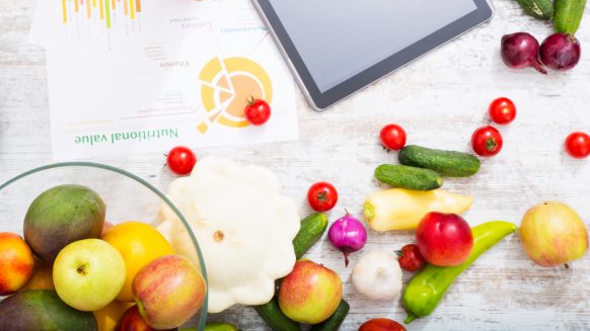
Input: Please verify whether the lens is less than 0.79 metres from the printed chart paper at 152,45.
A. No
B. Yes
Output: A
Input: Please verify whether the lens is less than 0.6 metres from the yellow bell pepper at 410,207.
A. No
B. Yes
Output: A
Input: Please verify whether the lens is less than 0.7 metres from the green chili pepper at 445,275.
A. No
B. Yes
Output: A
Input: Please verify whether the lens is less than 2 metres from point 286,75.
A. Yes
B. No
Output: A
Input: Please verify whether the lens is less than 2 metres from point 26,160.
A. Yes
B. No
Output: A
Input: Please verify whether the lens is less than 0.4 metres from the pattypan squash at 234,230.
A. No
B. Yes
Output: A
